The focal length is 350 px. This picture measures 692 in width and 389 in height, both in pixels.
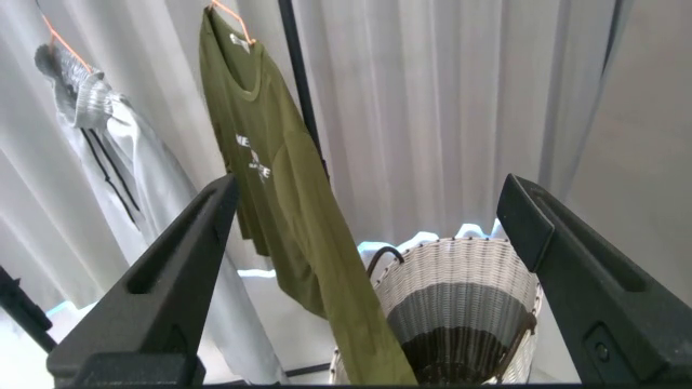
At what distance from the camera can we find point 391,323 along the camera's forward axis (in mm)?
881

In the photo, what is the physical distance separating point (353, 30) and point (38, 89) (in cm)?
102.6

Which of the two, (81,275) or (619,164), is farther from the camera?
(81,275)

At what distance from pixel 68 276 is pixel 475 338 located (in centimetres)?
160.1

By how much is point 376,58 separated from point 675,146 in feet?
2.860

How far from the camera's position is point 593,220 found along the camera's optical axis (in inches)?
48.70

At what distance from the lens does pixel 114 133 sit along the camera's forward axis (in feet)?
1.528

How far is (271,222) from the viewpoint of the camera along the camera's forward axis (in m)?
0.709

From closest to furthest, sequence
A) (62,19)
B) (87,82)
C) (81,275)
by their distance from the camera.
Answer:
(87,82)
(62,19)
(81,275)

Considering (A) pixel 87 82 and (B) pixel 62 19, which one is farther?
(B) pixel 62 19

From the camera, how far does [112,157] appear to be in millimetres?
542

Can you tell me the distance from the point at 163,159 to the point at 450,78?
1.027 metres

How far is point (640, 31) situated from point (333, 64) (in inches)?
35.34

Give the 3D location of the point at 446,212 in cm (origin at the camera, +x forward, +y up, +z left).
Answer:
(151.9, -8.0, -43.7)

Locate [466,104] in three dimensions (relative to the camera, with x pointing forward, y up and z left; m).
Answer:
(1.283, 0.329, -0.445)

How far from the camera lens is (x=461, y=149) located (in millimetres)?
1374

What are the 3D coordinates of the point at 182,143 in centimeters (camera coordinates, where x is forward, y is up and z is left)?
(121.7, 17.7, 57.0)

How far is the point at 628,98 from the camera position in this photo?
41.34 inches

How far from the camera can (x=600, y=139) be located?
117.8cm

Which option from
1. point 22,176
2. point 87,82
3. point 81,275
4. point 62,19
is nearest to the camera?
point 87,82

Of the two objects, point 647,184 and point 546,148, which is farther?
point 546,148

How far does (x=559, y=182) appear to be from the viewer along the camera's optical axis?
1.537 metres

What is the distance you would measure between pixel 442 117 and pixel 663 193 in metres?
0.685
